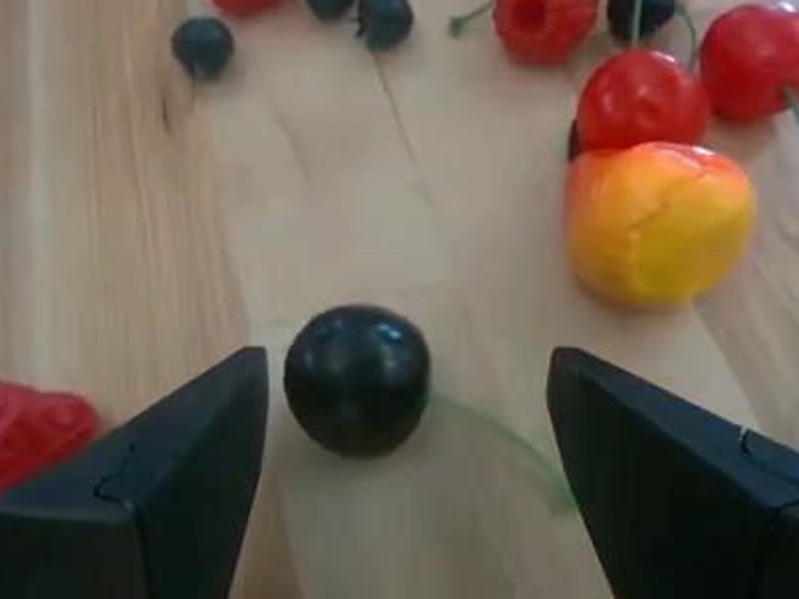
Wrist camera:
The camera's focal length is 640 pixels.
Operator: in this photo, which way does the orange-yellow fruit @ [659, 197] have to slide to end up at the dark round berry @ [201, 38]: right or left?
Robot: left
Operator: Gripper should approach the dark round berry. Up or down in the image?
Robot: up
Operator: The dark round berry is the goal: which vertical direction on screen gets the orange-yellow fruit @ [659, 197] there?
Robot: up
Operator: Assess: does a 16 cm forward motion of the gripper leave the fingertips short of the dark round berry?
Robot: No
